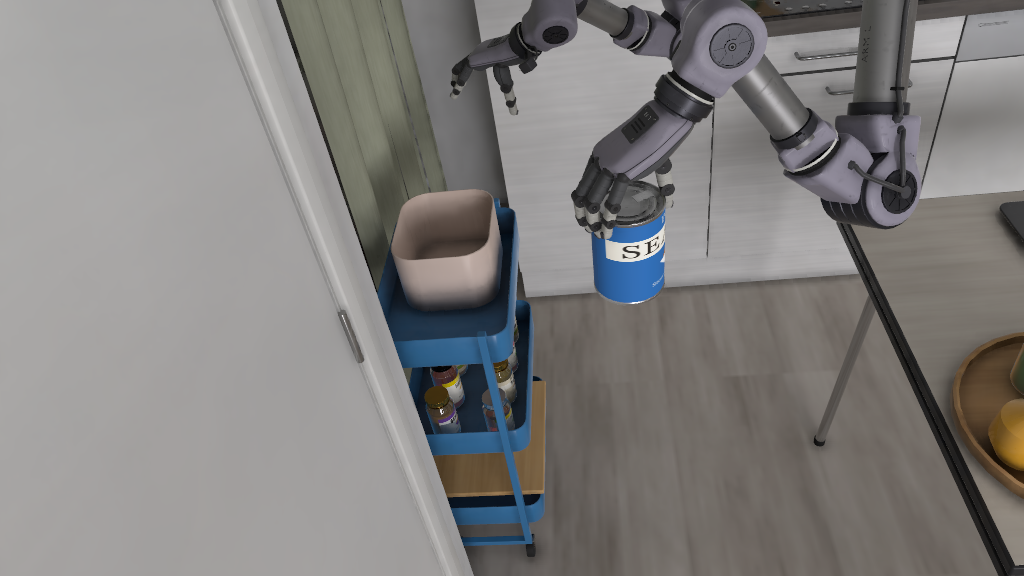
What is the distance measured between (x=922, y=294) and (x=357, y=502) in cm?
100.1

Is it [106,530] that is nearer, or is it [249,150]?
[106,530]

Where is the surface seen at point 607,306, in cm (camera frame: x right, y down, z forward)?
(31.5, 6.1, 248.3)

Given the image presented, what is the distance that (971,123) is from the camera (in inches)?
79.54

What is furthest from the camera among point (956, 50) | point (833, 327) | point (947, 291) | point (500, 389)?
point (833, 327)

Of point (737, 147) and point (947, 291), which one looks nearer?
point (947, 291)

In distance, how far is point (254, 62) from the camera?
74.3 centimetres

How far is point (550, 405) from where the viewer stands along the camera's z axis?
86.77 inches

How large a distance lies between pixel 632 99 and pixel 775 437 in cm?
98.4

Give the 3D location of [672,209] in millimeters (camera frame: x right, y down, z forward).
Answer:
(480, -235, 2250)

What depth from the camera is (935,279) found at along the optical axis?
1321 millimetres

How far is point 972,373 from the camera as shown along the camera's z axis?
3.790ft

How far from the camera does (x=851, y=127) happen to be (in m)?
0.925

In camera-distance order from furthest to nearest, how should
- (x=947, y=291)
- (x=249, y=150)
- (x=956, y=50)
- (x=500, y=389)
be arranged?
(x=956, y=50) → (x=500, y=389) → (x=947, y=291) → (x=249, y=150)

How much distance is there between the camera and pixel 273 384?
2.491 ft

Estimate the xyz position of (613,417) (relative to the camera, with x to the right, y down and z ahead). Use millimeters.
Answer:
(289, 368, 2140)

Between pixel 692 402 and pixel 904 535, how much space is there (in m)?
0.610

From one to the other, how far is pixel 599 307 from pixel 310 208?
171.2cm

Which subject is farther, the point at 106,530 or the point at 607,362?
the point at 607,362

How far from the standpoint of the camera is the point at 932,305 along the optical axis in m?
1.277

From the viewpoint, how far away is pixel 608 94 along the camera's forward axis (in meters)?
2.011

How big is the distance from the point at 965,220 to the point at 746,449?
0.836m

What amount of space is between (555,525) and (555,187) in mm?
950
